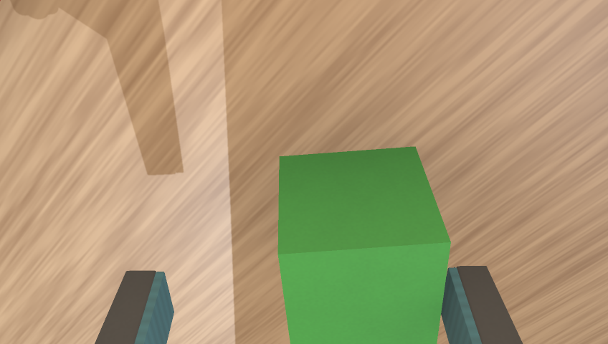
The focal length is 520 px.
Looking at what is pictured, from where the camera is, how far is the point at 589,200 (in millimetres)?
142

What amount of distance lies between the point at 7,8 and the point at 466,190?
11.6 centimetres

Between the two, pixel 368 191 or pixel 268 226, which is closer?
pixel 368 191

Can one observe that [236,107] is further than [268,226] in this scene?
No

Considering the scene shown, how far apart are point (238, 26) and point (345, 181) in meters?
0.042

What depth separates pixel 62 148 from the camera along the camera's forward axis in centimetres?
12.7

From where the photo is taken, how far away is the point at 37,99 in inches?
4.67

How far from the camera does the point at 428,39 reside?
11.3cm

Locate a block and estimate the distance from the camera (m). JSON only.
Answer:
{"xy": [361, 248], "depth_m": 0.102}

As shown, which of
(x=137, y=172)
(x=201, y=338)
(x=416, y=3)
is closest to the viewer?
(x=416, y=3)

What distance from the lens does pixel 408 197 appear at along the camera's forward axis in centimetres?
11.4

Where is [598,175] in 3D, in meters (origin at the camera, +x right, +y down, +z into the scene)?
(0.078, 0.001, 0.137)

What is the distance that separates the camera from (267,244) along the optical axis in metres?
0.148

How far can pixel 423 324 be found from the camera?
11.7cm

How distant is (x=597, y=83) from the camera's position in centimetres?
12.1

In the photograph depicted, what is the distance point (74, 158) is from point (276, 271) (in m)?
0.065

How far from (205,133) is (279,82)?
23 mm

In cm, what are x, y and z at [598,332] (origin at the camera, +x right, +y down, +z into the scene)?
(10.1, 5.5, 17.8)
